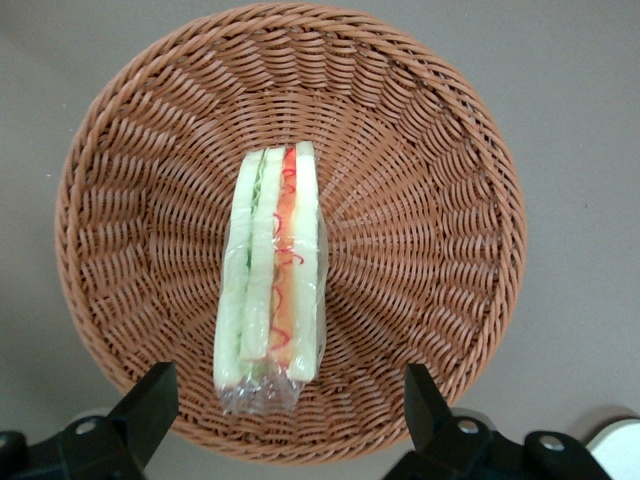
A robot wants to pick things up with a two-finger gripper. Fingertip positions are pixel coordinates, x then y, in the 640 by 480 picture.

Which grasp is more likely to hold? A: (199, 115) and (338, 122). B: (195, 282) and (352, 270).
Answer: B

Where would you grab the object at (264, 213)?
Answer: [[204, 264], [343, 261]]

